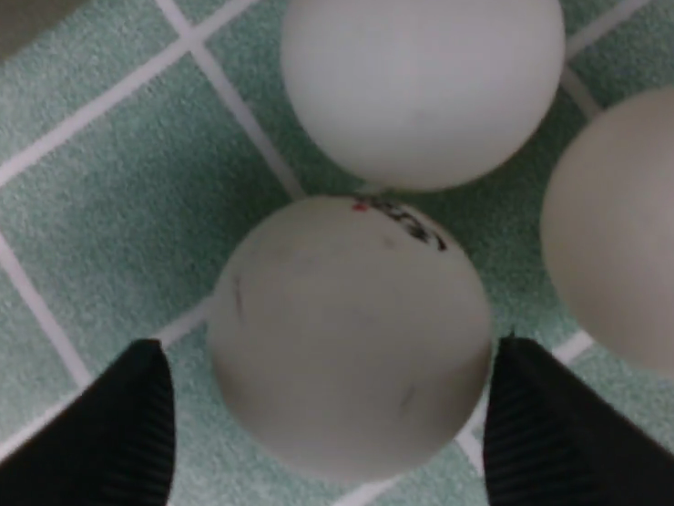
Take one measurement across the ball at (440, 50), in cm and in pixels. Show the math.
Actual size ≈ 4.0 cm
Edge pixels: (288, 8), (556, 83)
Size in the image = √((556 − 288)² + (83 − 8)²) = 278 px
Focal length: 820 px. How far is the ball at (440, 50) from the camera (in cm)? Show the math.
Distance from the camera = focal length × actual size / size in the image = 820 × 4.0 / 278 = 11.8 cm
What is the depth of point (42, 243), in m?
0.145
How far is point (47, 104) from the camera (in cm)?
14.7
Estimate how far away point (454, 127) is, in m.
0.112
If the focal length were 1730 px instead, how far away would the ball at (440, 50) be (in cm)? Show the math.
Distance from the camera = focal length × actual size / size in the image = 1730 × 4.0 / 278 = 24.9 cm
